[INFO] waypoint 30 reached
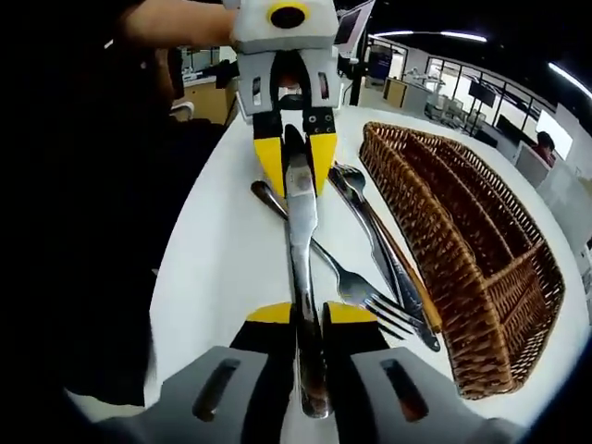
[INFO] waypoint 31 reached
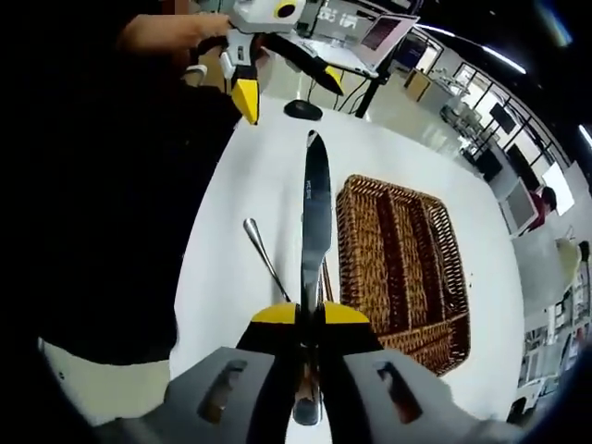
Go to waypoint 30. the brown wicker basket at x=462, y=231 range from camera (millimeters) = 173
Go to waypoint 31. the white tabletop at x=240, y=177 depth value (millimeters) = 322
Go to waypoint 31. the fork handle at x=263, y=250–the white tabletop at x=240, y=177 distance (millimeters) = 139
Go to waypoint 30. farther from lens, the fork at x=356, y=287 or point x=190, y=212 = point x=190, y=212
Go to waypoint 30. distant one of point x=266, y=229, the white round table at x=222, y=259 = point x=266, y=229
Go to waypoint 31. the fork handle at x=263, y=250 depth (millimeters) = 266
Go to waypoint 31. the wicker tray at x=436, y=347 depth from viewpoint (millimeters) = 239
